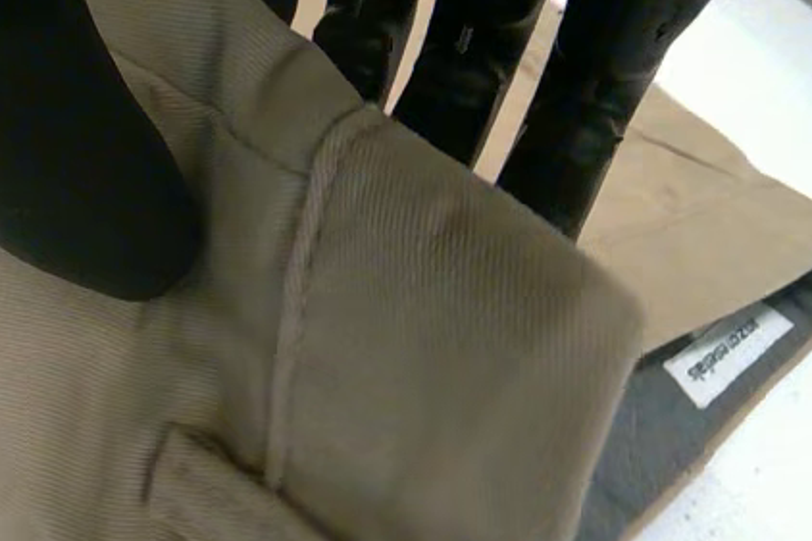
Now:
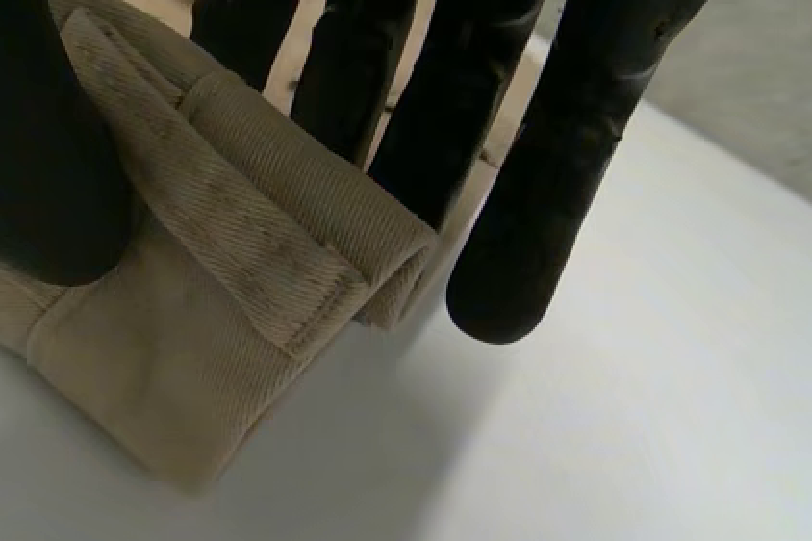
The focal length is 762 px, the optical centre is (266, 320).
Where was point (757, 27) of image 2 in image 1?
out of view
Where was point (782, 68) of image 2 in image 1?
out of view
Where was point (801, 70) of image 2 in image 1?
out of view
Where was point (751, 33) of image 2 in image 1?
out of view
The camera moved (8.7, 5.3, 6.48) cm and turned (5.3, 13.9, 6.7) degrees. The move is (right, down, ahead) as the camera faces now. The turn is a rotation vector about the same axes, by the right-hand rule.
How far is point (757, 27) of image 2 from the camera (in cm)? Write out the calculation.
Same point in image 1: out of view, so can't triangulate
Depth ≈ 53.7 cm
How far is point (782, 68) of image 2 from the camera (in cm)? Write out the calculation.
Same point in image 1: out of view, so can't triangulate
Depth ≈ 53.9 cm
